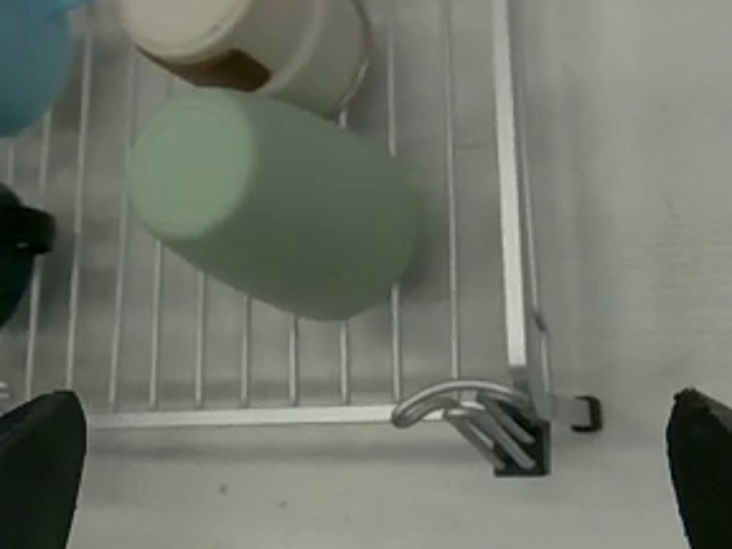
### The dish rack at column 161, row 346 stays put; to reach it, must the green cup at column 250, row 186 move farther from the camera or closer to it?
A) farther B) closer
A

### Is the green cup at column 250, row 186 less than 140 mm in width?
A) No B) Yes
B

### The green cup at column 250, row 186 remains still. In the picture, must the cream-lined cup at column 222, row 1 travel down or up to get to it?
A) up B) down
B

### Tell me whether the dish rack at column 161, row 346 needs to go down or up in the image to reach the green cup at column 250, row 186.
A) up B) down
A

### Right or left? Which way must the green cup at column 250, row 186 be moved for it to appear horizontally centred in the photo?
A) right B) left
A

